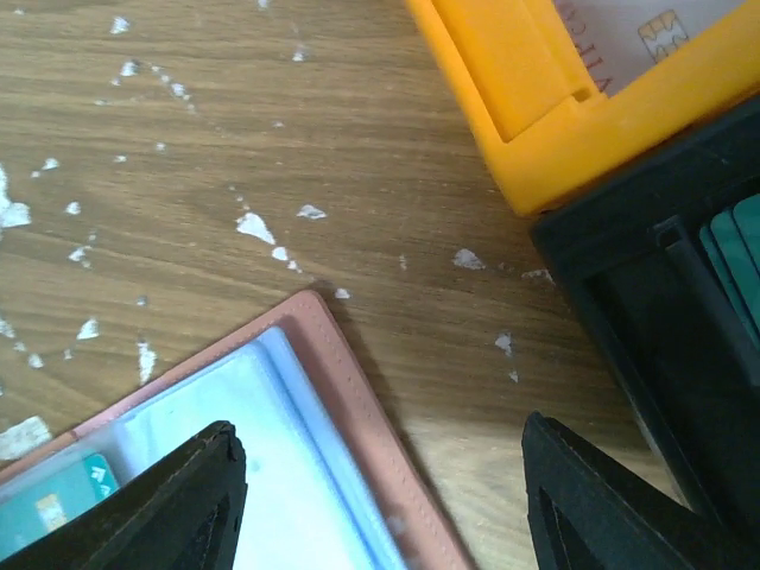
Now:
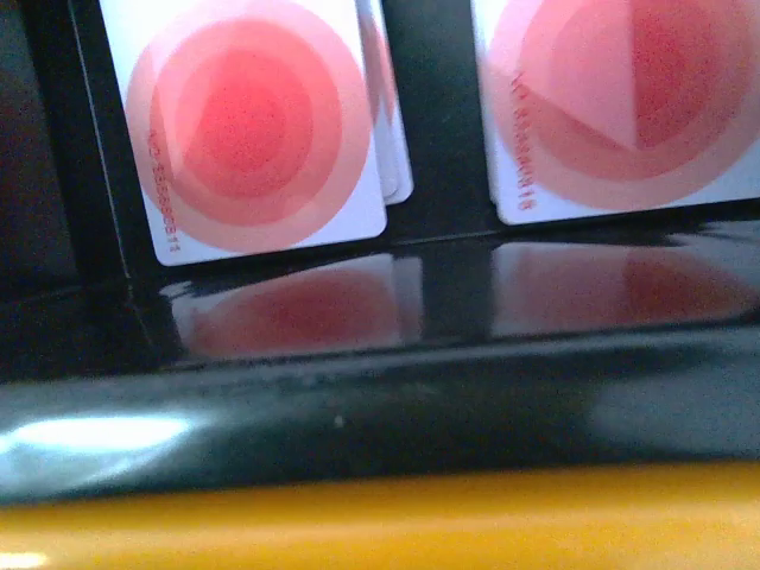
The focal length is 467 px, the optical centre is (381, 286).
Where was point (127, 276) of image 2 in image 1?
out of view
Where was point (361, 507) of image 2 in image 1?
out of view
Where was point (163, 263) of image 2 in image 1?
out of view
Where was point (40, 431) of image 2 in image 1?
out of view
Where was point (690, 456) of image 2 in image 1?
out of view
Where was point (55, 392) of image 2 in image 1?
out of view
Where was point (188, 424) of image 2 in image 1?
out of view
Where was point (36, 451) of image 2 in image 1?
out of view
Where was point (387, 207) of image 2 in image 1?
out of view
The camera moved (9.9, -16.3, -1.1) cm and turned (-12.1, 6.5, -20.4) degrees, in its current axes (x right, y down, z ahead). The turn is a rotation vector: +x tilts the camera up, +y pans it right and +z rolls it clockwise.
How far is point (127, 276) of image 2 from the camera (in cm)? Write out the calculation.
In image 1: out of view, so can't triangulate
Depth by eye ≈ 11.5 cm
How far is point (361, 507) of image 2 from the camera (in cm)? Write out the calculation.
In image 1: out of view, so can't triangulate
Depth by eye ≈ 3.9 cm
